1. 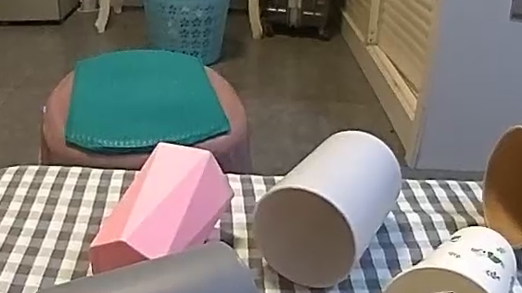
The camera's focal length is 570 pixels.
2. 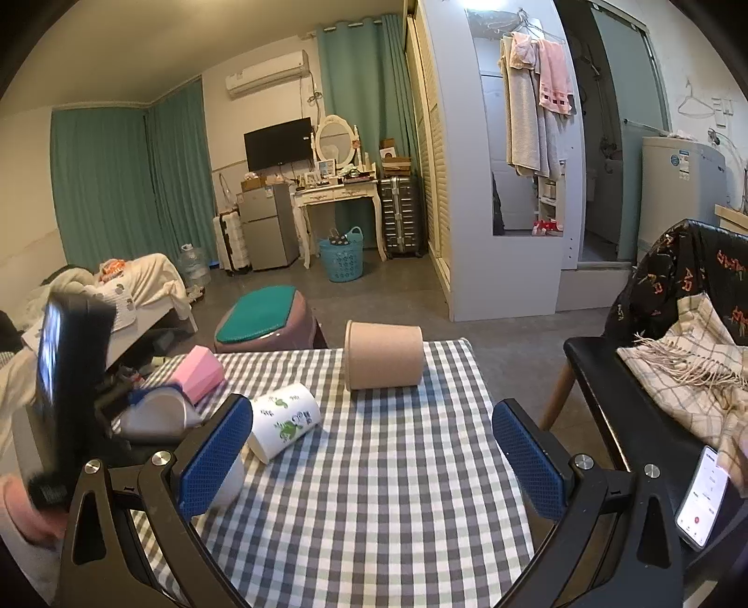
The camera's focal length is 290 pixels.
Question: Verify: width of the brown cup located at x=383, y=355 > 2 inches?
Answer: yes

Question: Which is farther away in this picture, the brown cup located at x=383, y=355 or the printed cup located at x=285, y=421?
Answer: brown cup

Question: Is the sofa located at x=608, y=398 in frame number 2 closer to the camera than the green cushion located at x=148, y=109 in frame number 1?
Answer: yes

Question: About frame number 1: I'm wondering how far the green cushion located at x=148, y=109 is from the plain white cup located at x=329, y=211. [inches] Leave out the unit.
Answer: 15.5

